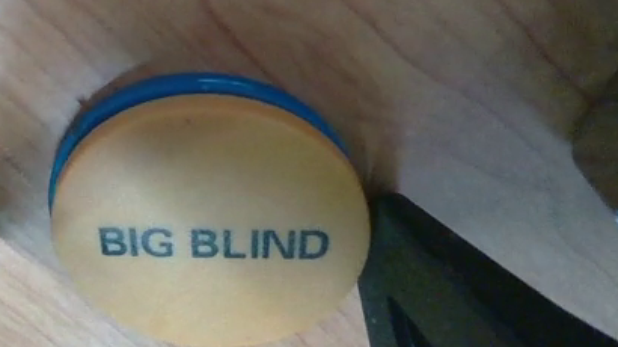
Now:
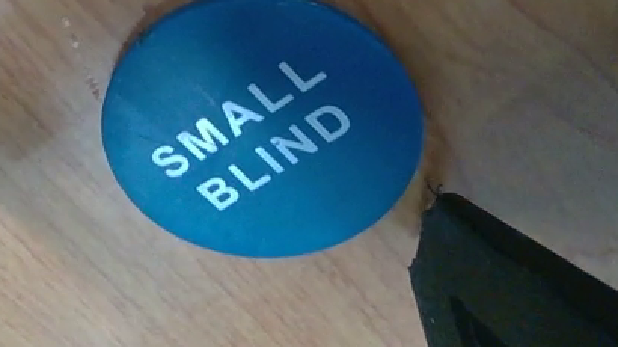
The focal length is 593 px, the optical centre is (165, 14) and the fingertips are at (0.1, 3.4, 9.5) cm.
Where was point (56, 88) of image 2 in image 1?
out of view
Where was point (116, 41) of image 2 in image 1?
[35, 121]
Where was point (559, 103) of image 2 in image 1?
[466, 149]
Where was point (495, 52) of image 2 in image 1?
[399, 107]
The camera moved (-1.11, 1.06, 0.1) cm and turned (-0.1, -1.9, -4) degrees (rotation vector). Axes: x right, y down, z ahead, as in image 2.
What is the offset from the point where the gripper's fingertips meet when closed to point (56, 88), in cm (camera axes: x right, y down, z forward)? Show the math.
Match in image 1: out of view, so can't triangulate
Estimated depth ≈ 9.6 cm
Right of the camera = (x − centre x) × depth ÷ focal length = (56 − 165) × 9.6 ÷ 593 = -1.8 cm
Down from the camera = (y − centre y) × depth ÷ focal length = (88 − 14) × 9.6 ÷ 593 = 1.2 cm
From the fingertips = (right, down, depth) − fingertips = (-1.8, 1.2, 9.6) − (0.1, 3.4, 9.5) = (-1.9, -2.2, 0.1) cm
Between the fingers? no
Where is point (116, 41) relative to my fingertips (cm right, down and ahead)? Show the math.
Match in image 1: (35, 121)
Lens distortion: small
With the camera's turn undone = (35, 121) rotated by (0.1, 1.9, 4) degrees = (48, 111)
Shift in y = 111 − 41 = 70 px
Pixels from centre = 111 − 14 = 97 px
Depth = (focal length × move down − pixels from centre × move ahead) ÷ shift = (593 × 1.06 − 97 × 0.1) ÷ 70 = (628.58 − 9.7) ÷ 70 = 618.88 ÷ 70 = 8.8 cm
Right of the camera = (x − centre x) × depth ÷ focal length = (116 − 165) × 8.8 ÷ 593 = -0.7 cm
Down from the camera = (y − centre y) × depth ÷ focal length = (41 − 14) × 8.8 ÷ 593 = 0.4 cm
From the fingertips = (right, down, depth) − fingertips = (-0.7, 0.4, 8.8) − (0.1, 3.4, 9.5) = (-0.8, -3.0, -0.7) cm
Between the fingers? no
